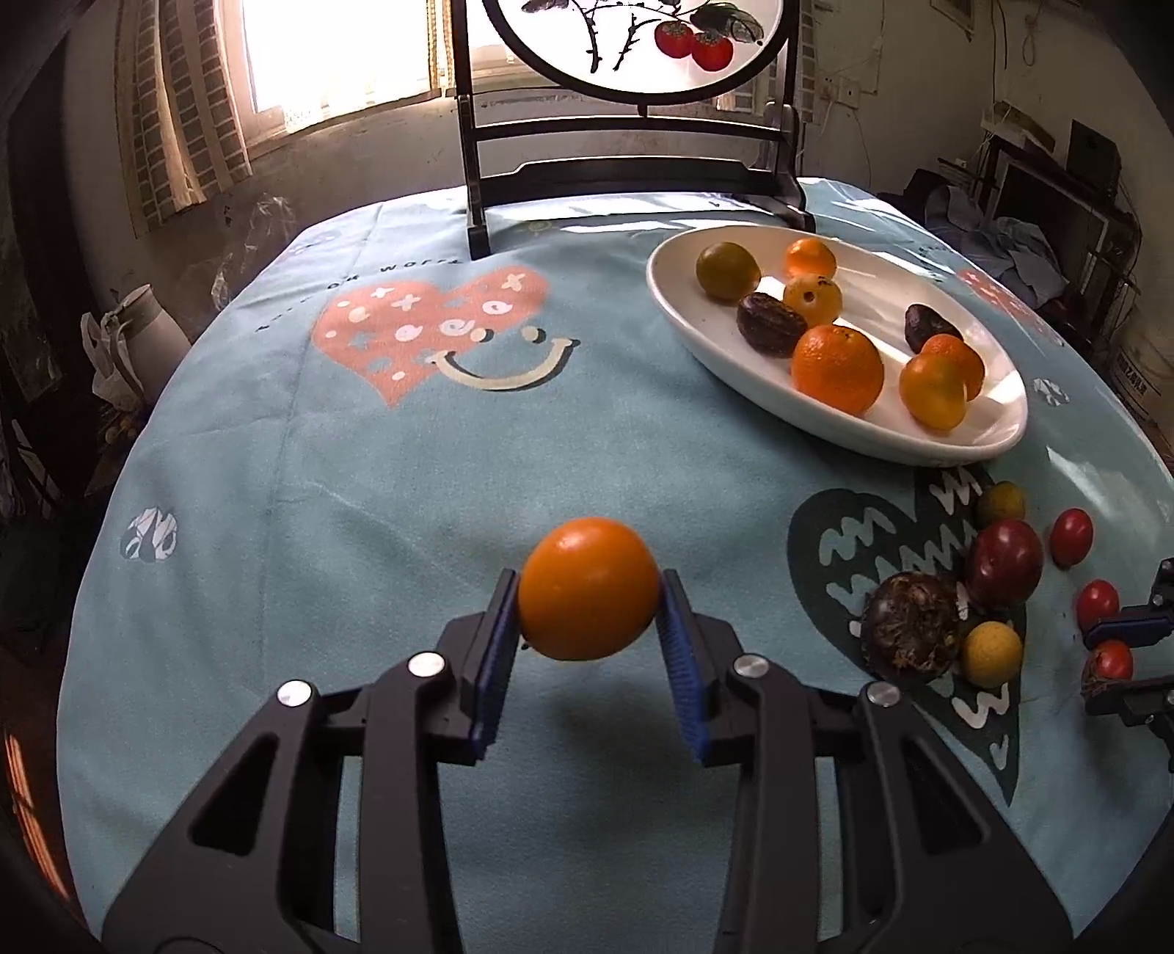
[request] Planning a pinch grasp on the orange at 589,588: how wide is it?
A) 2.5 centimetres
B) 3.6 centimetres
C) 1.7 centimetres
D) 5.3 centimetres
[reply] B
[request] Find the distance between the orange at 589,588 and the camera.
A) 1.1 centimetres
B) 10.3 centimetres
C) 2.4 centimetres
D) 4.9 centimetres
[reply] B
